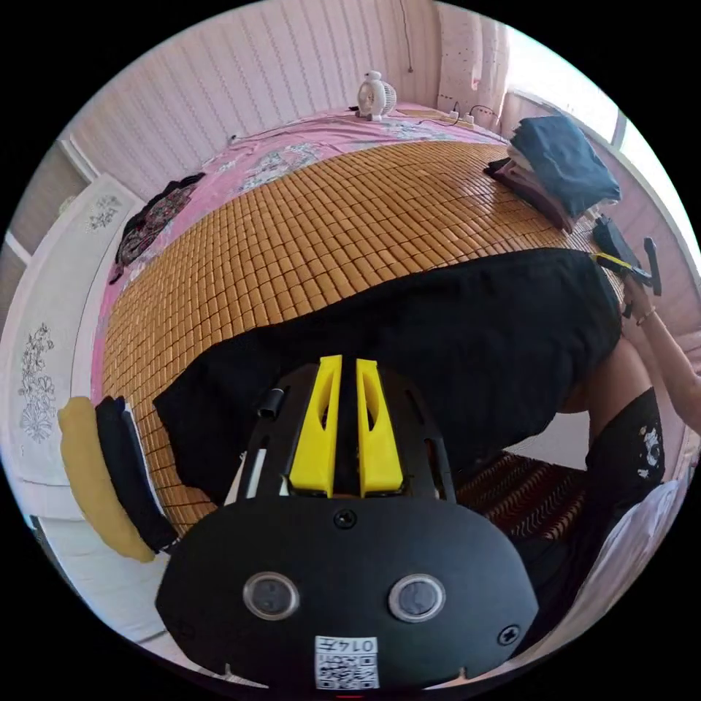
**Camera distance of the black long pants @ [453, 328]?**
0.236 meters.

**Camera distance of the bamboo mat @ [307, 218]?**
0.354 meters.

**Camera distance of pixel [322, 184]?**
0.391 meters.

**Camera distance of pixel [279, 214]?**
0.371 meters.

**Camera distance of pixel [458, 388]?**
0.213 meters.

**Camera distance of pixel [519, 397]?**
0.205 meters.

